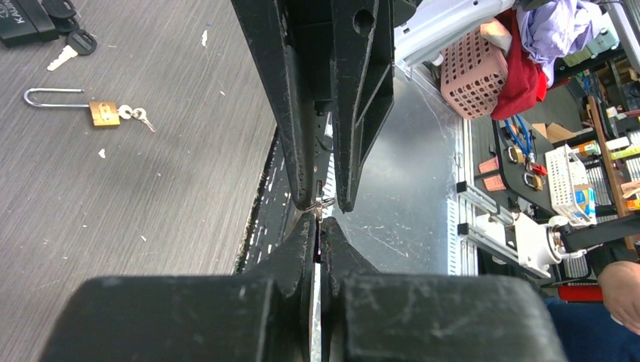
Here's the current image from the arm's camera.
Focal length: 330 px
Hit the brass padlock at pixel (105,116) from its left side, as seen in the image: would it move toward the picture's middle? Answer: yes
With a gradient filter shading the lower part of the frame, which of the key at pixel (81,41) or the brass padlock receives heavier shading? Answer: the brass padlock
